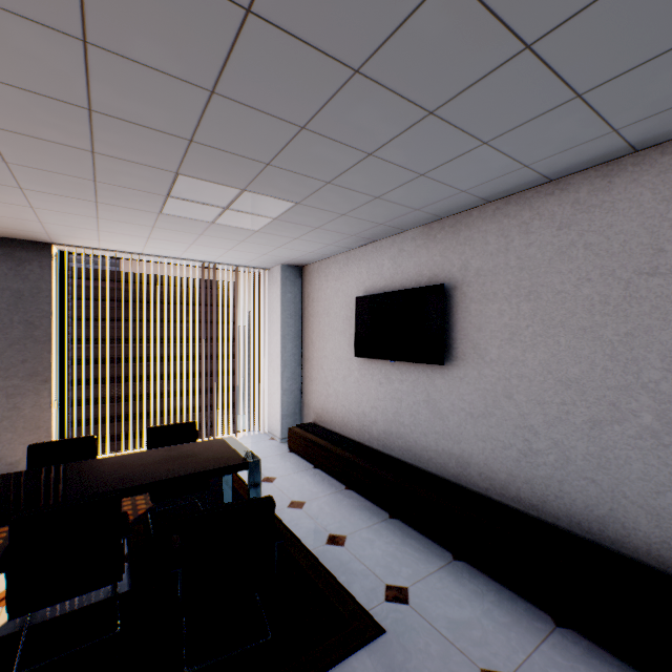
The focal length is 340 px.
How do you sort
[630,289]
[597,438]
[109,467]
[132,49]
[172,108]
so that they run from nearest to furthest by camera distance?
[132,49] → [172,108] → [630,289] → [597,438] → [109,467]

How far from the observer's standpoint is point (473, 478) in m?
3.14

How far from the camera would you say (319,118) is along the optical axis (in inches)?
72.4

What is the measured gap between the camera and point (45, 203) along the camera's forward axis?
304 centimetres

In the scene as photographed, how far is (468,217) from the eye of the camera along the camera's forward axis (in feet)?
10.4

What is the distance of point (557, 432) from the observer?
2.56 metres

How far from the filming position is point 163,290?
5603cm

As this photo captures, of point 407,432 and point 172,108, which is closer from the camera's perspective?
point 172,108

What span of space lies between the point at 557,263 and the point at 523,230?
40cm

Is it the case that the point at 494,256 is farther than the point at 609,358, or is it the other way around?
the point at 494,256

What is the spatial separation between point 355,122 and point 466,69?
0.60 metres

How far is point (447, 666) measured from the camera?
1846mm

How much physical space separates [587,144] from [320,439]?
4.13 metres

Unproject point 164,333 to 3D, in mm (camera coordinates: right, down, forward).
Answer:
(-28676, -438, 56125)

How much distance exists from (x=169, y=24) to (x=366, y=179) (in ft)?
5.05

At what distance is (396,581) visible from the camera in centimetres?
248

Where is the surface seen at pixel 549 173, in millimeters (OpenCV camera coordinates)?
(1567, -1190, 2465)

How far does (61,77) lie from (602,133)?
2.86 metres

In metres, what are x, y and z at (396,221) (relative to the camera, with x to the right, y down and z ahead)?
(0.63, -1.20, 3.50)

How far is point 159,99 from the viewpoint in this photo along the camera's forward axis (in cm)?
169

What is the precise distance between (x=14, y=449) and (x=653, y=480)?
6.36 metres

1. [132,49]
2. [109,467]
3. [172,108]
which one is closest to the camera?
[132,49]

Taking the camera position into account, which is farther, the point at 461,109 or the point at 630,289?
the point at 630,289
